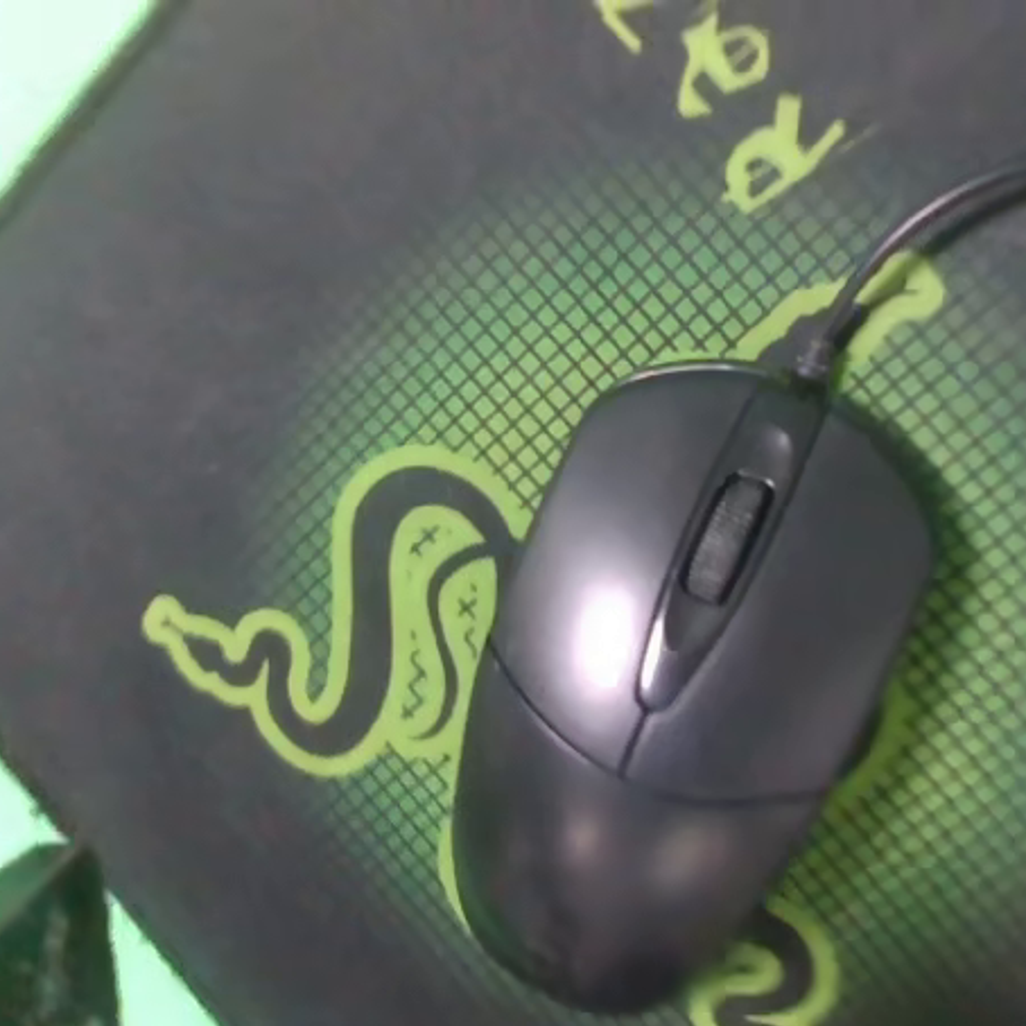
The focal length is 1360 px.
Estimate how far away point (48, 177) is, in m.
0.246
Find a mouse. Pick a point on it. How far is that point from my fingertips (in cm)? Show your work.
Where the fingertips would meet: at (628, 901), depth ≈ 12.0 cm
Mouse: at (713, 586), depth ≈ 19.7 cm
Forward = object depth − fingertip depth = 19.7 − 12.0 = 7.7 cm
Right of the fingertips ≈ 1.5 cm
Down from the fingertips ≈ -2.6 cm
Total distance = √(forward² + right² + down²) = √(7.7² + 1.5² + (-2.6)²) = 8.3 cm
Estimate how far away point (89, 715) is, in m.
0.266
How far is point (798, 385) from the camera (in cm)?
20.7
